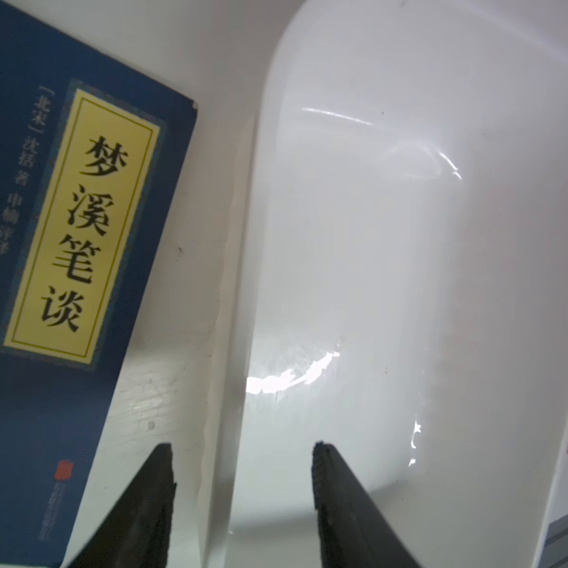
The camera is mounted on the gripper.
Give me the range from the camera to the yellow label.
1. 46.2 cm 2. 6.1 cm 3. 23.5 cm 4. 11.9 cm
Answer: 4.
